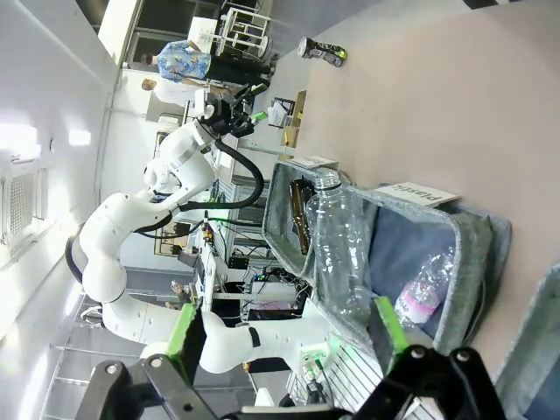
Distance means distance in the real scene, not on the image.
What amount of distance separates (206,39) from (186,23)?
45.55 inches

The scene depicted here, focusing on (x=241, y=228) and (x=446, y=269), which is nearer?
(x=446, y=269)

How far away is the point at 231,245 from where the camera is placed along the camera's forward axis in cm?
230.3

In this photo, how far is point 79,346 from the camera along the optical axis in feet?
11.218

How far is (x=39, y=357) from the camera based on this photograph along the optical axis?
2537 mm

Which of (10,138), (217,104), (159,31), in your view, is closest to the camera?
(217,104)

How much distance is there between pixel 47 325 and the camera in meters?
2.886

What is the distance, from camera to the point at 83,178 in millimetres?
3869

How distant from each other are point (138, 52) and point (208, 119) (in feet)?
17.596

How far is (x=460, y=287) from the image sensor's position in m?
0.282

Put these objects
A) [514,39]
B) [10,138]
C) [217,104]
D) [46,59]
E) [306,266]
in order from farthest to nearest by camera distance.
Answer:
[46,59], [10,138], [217,104], [306,266], [514,39]

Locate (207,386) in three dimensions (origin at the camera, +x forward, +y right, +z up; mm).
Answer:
(3552, -927, -2182)

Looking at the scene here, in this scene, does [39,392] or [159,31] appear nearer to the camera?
[39,392]

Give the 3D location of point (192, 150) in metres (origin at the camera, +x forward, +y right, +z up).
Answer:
(0.805, -0.233, 0.174)

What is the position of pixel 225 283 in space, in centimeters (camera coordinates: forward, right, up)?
(254.6, -45.7, -56.1)

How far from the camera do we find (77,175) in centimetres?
359.9

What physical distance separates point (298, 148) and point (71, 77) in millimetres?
3366

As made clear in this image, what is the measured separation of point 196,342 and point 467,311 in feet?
1.000

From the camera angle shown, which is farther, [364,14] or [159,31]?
[159,31]

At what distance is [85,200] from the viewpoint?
13.350ft

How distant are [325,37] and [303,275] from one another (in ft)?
9.171

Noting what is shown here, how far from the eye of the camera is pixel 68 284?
3700 mm

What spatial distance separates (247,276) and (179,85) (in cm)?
305.6
